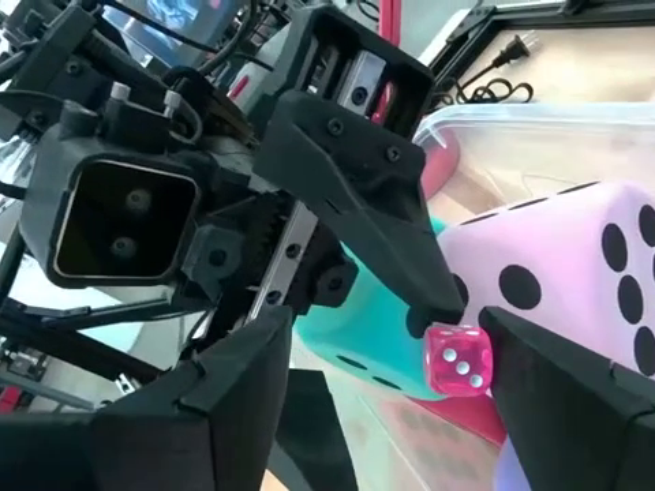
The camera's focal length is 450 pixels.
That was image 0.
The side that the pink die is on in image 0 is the right.
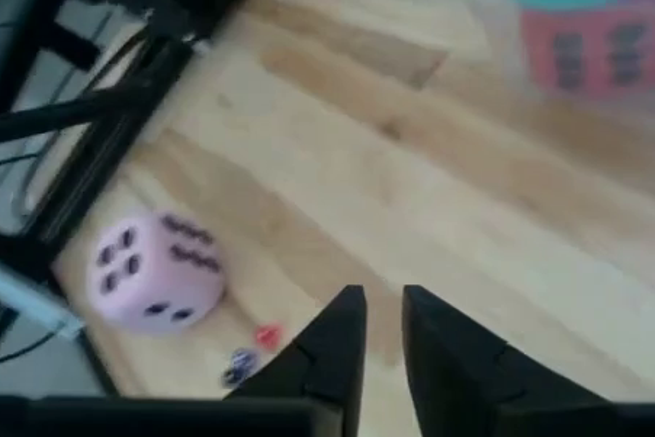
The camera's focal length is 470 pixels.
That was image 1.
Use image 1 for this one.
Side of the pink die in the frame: left.
